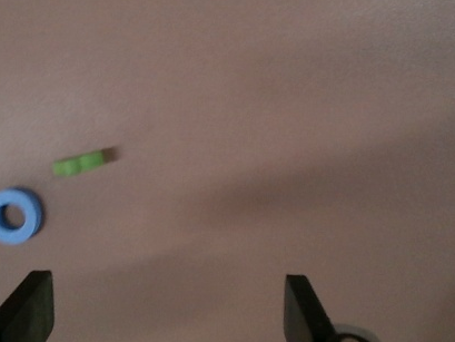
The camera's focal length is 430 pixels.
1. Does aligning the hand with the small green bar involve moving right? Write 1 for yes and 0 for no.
0
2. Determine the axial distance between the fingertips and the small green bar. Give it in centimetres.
7.2 centimetres
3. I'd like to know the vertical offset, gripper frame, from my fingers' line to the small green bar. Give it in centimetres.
4.1 centimetres up
